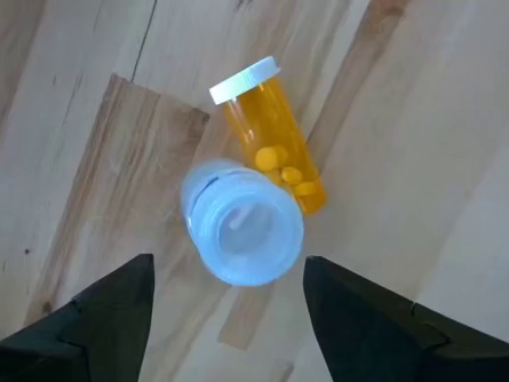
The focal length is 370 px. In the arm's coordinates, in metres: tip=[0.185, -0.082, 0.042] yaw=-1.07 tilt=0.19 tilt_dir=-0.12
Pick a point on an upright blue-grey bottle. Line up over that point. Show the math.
Upright blue-grey bottle: at (243, 223)
Spot straight below the gripper: (237, 273)
Error right in the image ≈ 0.002 m
Error up in the image ≈ 0.014 m
Image right, in the arm's axes = (cos(yaw), sin(yaw)) = (cos(-1.07), sin(-1.07)) = (0.480, -0.877)
Image up, in the arm's axes = (-sin(yaw), cos(yaw)) = (0.877, 0.480)
Move = error right × image right + error up × image up = 0.002 × (0.480, -0.877) + 0.014 × (0.877, 0.480) = (0.013, 0.005) m
Target = tip + move = (0.185, -0.082) + (0.013, 0.005) = (0.198, -0.077) m
Length of the move = √(0.013² + 0.005²) = 0.014 m
Lined up before the move (within 0.02 m)? 0.014 < 0.02, so yes
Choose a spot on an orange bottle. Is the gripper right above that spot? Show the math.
Orange bottle: at (275, 136)
Spot straight below the gripper: (237, 273)
Error right in the image ≈ 0.022 m
Error up in the image ≈ 0.039 m
Image right, in the arm's axes = (cos(yaw), sin(yaw)) = (cos(-1.07), sin(-1.07)) = (0.480, -0.877)
Image up, in the arm's axes = (-sin(yaw), cos(yaw)) = (0.877, 0.480)
Move = error right × image right + error up × image up = 0.022 × (0.480, -0.877) + 0.039 × (0.877, 0.480) = (0.045, -0.001) m
Target = tip + move = (0.185, -0.082) + (0.045, -0.001) = (0.230, -0.083) m
Length of the move = √(0.045² + (-0.001)²) = 0.045 m
Lined up (within 0.02 m)? 0.045 ≥ 0.02, so no
